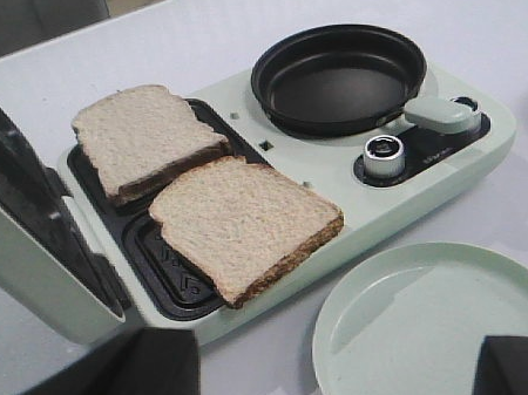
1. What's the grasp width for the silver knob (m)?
0.032
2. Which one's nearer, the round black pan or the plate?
plate
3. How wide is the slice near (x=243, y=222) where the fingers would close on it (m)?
0.102
